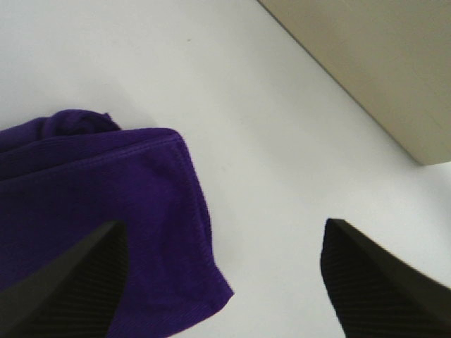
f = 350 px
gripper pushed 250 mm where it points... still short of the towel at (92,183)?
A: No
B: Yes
A: No
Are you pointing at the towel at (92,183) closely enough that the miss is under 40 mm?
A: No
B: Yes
A: No
